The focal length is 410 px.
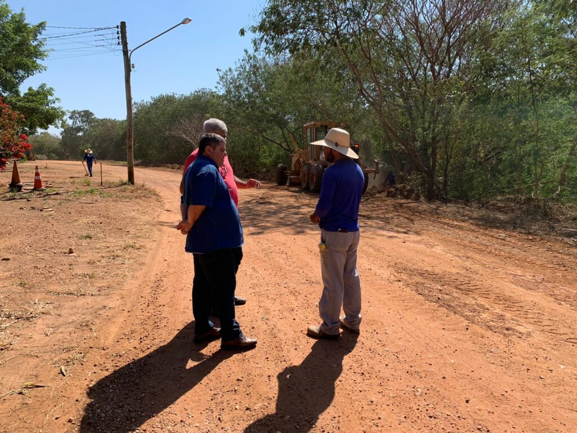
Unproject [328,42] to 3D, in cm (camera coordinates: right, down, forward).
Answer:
(132, -580, 1374)

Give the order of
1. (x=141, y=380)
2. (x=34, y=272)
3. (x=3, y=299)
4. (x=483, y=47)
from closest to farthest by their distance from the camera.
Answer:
(x=141, y=380)
(x=3, y=299)
(x=34, y=272)
(x=483, y=47)

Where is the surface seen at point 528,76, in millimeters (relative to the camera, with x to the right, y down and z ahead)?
(6785, -3953, 11656)

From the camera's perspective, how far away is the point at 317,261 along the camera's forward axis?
6.31 m

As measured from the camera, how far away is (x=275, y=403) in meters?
2.88

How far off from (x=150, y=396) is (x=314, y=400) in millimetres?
1171

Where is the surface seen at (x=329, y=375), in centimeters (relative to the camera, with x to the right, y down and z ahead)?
(32, 124, 322)

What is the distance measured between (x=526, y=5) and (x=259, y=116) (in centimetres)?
1567

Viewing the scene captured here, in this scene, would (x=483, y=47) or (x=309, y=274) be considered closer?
(x=309, y=274)

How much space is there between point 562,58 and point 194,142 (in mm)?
25020

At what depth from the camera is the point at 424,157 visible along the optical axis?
15.1m

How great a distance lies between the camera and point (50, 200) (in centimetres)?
1177

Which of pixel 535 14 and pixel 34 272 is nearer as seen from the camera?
pixel 34 272

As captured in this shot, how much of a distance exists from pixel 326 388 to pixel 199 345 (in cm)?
125

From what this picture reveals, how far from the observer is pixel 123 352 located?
3.55m

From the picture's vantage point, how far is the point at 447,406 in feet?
9.36

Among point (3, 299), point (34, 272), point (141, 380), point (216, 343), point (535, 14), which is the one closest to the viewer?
point (141, 380)

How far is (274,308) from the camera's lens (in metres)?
4.50

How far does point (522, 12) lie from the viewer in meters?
11.9

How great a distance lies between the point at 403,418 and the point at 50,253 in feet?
18.9

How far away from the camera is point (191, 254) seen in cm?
675

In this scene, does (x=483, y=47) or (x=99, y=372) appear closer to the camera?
(x=99, y=372)

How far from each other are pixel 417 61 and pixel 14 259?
46.4ft
